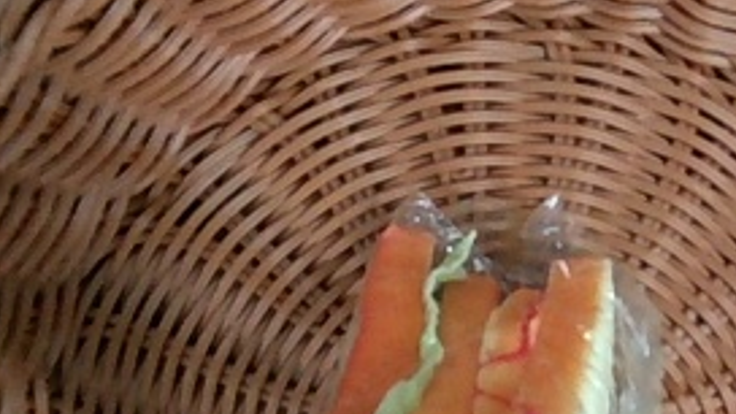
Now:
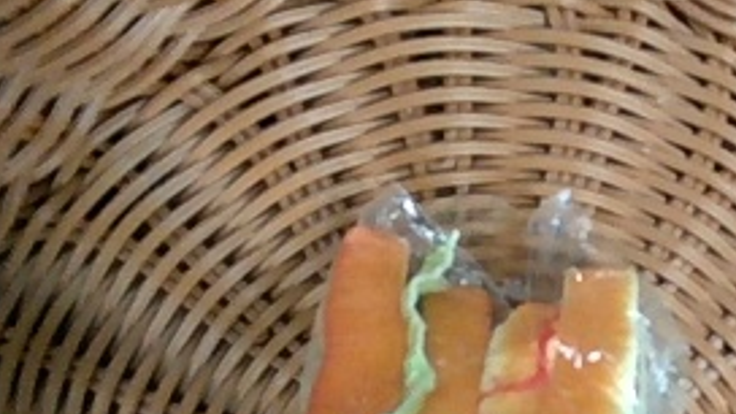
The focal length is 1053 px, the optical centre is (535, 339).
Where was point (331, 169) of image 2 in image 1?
[373, 180]
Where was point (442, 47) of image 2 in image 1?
[461, 78]
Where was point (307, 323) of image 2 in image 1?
[353, 305]
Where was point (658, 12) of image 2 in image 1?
[638, 44]
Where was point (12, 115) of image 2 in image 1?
[120, 143]
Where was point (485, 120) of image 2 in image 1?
[497, 137]
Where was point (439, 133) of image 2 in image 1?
[460, 149]
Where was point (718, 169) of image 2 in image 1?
[689, 172]
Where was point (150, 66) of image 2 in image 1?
[226, 100]
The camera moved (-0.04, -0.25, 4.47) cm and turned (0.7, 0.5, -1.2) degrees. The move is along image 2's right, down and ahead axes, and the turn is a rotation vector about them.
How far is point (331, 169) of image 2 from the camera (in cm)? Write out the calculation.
Same point in image 1: (373, 180)
Lens distortion: small
With the camera's turn undone = (373, 180) rotated by (-0.7, -0.5, 1.2) degrees = (367, 189)
Parallax in x = 367 - 331 = 36 px
Pixels from centre = 367 - 535 = -168 px
Depth = (focal length * move right - pixels from centre * move ahead) / parallax = (1053 * (-0.04) - (-168) * 4.47) / 36 = (-42.12 - (-750.96)) / 36 = 708.84 / 36 = 19.7 cm
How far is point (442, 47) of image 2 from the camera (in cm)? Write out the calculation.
Same point in image 1: (461, 78)
Lens distortion: small
With the camera's turn undone = (461, 78) rotated by (-0.7, -0.5, 1.2) degrees = (457, 90)
Parallax in y = 90 - 47 = 43 px
Pixels from centre = 90 - 339 = -249 px
Depth = (focal length * move down - pixels from centre * move ahead) / parallax = (1053 * (-0.25) - (-249) * 4.47) / 43 = (-263.25 - (-1113.03)) / 43 = 849.78 / 43 = 19.8 cm
